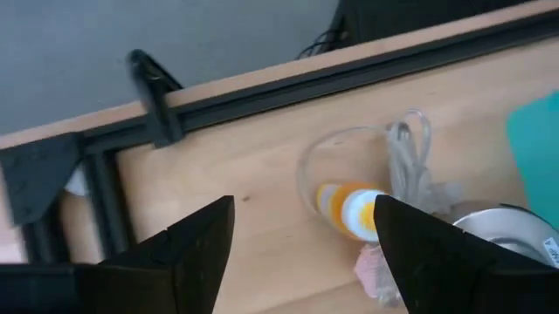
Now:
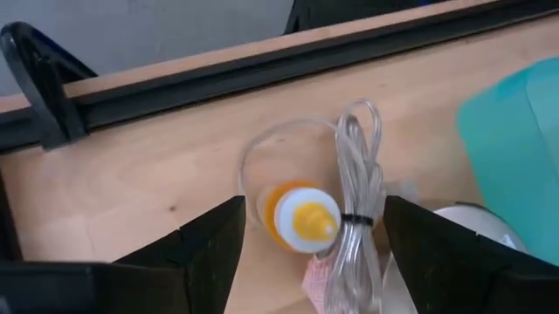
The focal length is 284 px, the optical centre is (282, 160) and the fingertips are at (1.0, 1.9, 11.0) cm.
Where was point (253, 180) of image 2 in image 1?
[314, 176]
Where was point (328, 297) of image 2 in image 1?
[378, 280]
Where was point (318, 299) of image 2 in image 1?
[369, 281]
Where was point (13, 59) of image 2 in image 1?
[137, 79]
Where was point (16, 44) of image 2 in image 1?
[139, 67]
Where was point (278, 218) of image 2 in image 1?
[341, 209]
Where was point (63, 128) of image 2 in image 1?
[167, 131]
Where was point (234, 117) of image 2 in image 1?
[298, 122]
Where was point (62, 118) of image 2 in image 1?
[167, 123]
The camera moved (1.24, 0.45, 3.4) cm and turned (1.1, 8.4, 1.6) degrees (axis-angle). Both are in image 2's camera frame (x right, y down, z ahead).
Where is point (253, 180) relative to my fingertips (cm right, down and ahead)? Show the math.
Match in image 1: (314, 176)
Lens distortion: small
Without the rotation = (314, 176) rotated by (-1.1, -8.4, -1.6) degrees = (273, 181)
Shift in x = 273 − 253 = 20 px
Pixels from centre = 273 − 282 = -9 px
Depth = (focal length × move right − pixels from centre × move ahead) / shift = (284 × 1.24 − (-9) × 3.4) / 20 = (352.16 − (-30.6)) / 20 = 382.76 / 20 = 19.1 cm
Right of the camera = (x − centre x) × depth / focal length = (253 − 282) × 19.1 / 284 = -2.0 cm
Down from the camera = (y − centre y) × depth / focal length = (180 − 160) × 19.1 / 284 = 1.3 cm
Offset = (right, down, depth) − fingertips = (-2.0, 1.3, 19.1) − (1.0, 1.9, 11.0) = (-3.0, -0.6, 8.1) cm
Between the fingers? no
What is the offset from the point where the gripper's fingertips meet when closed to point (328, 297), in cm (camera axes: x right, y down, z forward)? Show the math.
Match in image 1: (378, 280)
Lens distortion: small
Without the rotation = (378, 280) rotated by (-1.1, -8.4, -1.6) degrees = (337, 280)
Shift in y = 280 − 297 = -17 px
Pixels from centre = 280 − 160 = 120 px
Depth = (focal length × move down − pixels from centre × move ahead) / shift = (284 × 0.45 − 120 × 3.4) / (-17) = (127.8 − 408) / (-17) = -280.2 / (-17) = 16.5 cm
Right of the camera = (x − centre x) × depth / focal length = (328 − 282) × 16.5 / 284 = 2.7 cm
Down from the camera = (y − centre y) × depth / focal length = (297 − 160) × 16.5 / 284 = 8.0 cm
Offset = (right, down, depth) − fingertips = (2.7, 8.0, 16.5) − (1.0, 1.9, 11.0) = (1.7, 6.1, 5.5) cm
Between the fingers? no
